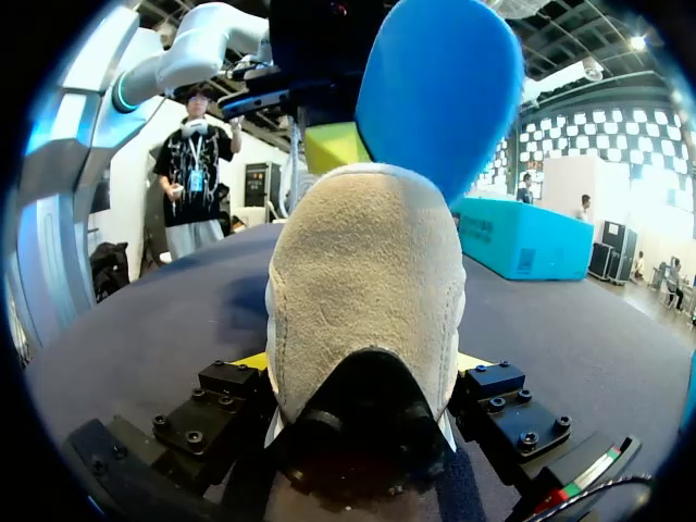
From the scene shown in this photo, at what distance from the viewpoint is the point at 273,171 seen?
14.146ft

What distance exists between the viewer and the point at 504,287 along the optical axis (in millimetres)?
317

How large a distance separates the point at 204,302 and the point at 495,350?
30.4 cm

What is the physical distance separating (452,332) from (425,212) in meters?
0.04

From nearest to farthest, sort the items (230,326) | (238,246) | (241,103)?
(241,103) → (230,326) → (238,246)

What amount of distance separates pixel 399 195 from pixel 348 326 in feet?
0.14

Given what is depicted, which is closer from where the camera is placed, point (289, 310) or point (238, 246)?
point (289, 310)

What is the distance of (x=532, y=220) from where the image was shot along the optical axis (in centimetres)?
32.0

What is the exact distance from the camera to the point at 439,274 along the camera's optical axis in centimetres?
7.3

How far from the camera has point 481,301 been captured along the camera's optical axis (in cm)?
26.8

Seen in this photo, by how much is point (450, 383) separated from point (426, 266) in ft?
0.15

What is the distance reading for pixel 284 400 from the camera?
0.07m

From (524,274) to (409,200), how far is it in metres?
0.41

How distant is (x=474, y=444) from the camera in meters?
0.09

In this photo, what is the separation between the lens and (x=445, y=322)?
2.89 inches

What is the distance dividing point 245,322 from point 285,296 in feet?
0.51

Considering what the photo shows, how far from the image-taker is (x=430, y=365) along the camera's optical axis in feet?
0.23

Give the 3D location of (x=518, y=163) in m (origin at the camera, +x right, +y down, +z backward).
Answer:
(4.177, -2.797, -4.671)

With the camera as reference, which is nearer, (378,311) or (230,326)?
(378,311)

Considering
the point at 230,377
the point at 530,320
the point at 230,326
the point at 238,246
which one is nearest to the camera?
the point at 230,377

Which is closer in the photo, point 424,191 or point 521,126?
point 424,191

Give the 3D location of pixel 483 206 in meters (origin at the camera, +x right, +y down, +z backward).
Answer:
(0.260, -0.132, -0.434)

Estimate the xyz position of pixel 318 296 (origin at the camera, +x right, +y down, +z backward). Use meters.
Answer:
(-0.014, 0.009, -0.069)
